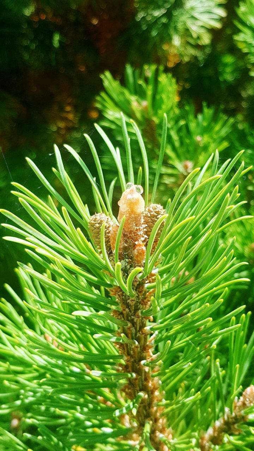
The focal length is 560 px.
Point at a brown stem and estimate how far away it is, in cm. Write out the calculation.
Position in the image: (138, 366)
Endpoints: (137, 282), (156, 449)
Span in pixels = √((156 - 137)² + (449 - 282)²) = 168 px
Actual span ≈ 5.8 cm
Depth = focal length · actual span / span in pixels = 560 · 5.8 / 168 = 19.3 cm
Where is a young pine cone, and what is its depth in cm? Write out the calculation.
Position in the image: (152, 219)
Endpoints: (154, 203), (154, 244)
Span in pixels = 244 - 203 = 41 px
Actual span ≈ 1.3 cm
Depth = focal length · actual span / span in pixels = 560 · 1.3 / 41 = 17.8 cm
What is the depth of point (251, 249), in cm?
24.6
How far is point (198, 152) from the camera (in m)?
0.290
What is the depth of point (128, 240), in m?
0.181
